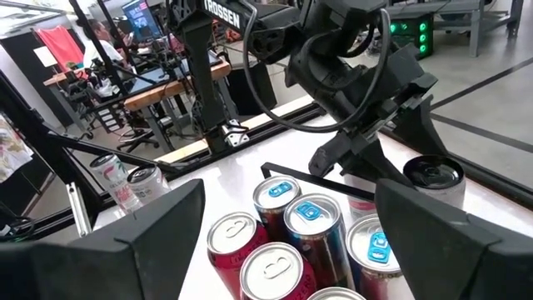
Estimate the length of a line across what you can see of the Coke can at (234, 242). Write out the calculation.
Actual span ≈ 6.4 cm
Edges: (219, 274), (249, 214)
Span in pixels = √((249 - 219)² + (274 - 214)²) = 67 px
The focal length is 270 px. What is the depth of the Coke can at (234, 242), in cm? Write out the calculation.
Depth = focal length × actual span / span in pixels = 270 × 6.4 / 67 = 25.8 cm
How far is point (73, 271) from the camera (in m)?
0.041
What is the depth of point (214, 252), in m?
0.258
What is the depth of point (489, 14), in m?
3.128
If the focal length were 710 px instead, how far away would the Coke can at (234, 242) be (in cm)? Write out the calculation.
Depth = focal length × actual span / span in pixels = 710 × 6.4 / 67 = 67.8 cm
